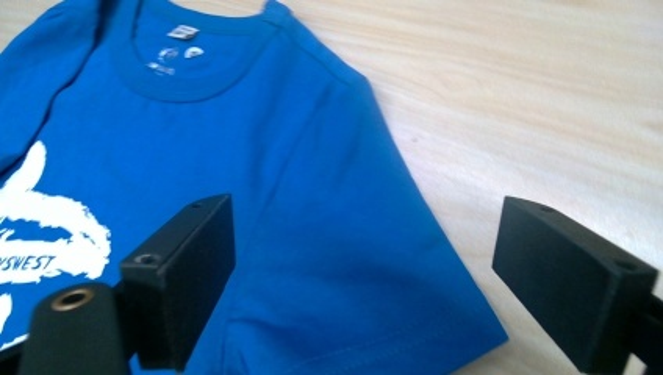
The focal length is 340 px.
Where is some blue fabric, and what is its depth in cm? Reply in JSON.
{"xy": [144, 128], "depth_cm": 18.8}
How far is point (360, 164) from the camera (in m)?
0.149
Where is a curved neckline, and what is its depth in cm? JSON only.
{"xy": [161, 88], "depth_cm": 19.7}
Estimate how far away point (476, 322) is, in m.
0.115
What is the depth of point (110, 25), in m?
0.229
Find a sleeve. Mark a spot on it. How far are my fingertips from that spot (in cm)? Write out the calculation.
Where the fingertips would meet: pixel (358, 207), depth: about 11.2 cm
Sleeve: pixel (361, 303), depth: about 12.4 cm
Ahead = object depth - fingertip depth = 12.4 - 11.2 = 1.2 cm
Right of the fingertips: about 0.2 cm
Down from the fingertips: about 3.6 cm
Straight-line distance = sqrt(ahead^2 + right^2 + down^2) = sqrt(1.2^2 + 0.2^2 + 3.6^2) = 3.8 cm
